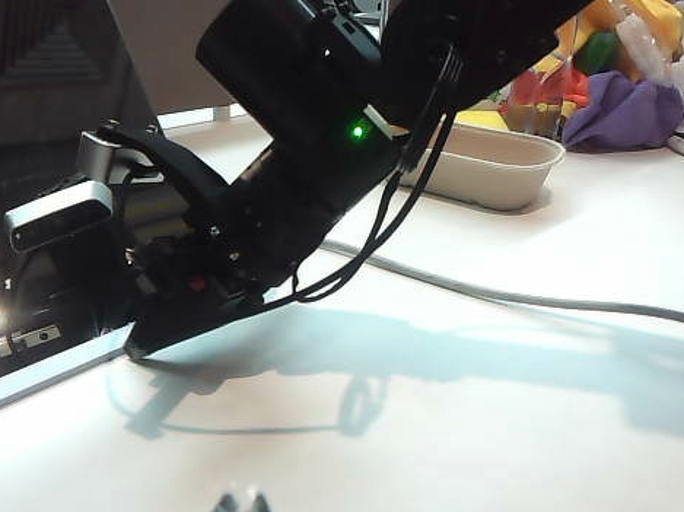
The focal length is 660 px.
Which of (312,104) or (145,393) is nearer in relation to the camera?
(312,104)

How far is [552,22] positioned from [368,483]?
0.722 feet

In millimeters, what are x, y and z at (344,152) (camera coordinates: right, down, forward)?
(1, -51, 325)

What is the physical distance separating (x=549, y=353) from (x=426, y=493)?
15.1cm

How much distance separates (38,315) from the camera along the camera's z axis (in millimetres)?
383

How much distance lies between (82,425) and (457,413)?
0.198m

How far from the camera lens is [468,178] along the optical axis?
0.623 meters

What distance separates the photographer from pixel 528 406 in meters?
0.373

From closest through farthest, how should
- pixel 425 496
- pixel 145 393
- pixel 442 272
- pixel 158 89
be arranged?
1. pixel 425 496
2. pixel 145 393
3. pixel 442 272
4. pixel 158 89

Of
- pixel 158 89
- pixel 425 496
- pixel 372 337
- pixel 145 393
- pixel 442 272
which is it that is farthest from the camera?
pixel 158 89

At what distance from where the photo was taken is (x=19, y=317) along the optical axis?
1.233 feet

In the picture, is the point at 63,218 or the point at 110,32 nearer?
the point at 63,218

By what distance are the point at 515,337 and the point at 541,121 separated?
1.384 feet

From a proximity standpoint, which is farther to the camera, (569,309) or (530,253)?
(530,253)

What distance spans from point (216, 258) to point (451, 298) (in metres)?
0.196

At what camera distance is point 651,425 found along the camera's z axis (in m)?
0.365

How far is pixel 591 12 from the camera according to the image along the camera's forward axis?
0.854 m

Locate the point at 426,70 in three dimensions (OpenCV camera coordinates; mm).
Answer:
(38, -83, 300)

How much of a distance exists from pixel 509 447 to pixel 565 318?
0.145 m

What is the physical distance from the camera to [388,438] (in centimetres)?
34.2

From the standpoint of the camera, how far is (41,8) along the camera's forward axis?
1.403 ft

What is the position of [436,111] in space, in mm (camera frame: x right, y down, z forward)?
(42, -64, 297)

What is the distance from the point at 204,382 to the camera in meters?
0.373
